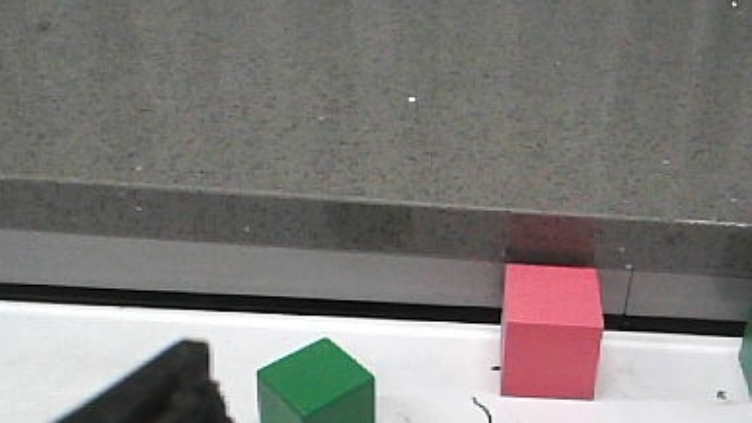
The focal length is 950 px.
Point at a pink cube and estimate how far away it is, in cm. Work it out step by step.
Position in the image: (552, 305)
Edges: (548, 397), (555, 267)
Size in pixels = sqrt((555 - 548)^2 + (397 - 267)^2) = 130 px
Actual size ≈ 8.2 cm
Distance from the camera = focal length * actual size / size in pixels = 950 * 8.2 / 130 = 59.9 cm
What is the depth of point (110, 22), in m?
0.82
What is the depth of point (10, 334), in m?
0.62
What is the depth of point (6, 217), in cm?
61.9
